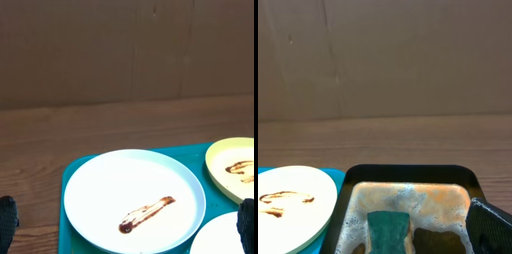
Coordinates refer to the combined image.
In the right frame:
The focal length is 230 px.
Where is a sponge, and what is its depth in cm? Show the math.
Pixel: (388, 229)
Edges: (369, 232), (409, 232)
Size in pixels = 409 - 369 = 40 px
Actual size ≈ 4.7 cm
Depth = focal length * actual size / size in pixels = 230 * 4.7 / 40 = 27.0 cm
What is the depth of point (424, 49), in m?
0.53
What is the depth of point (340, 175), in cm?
39.7
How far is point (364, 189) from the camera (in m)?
0.36
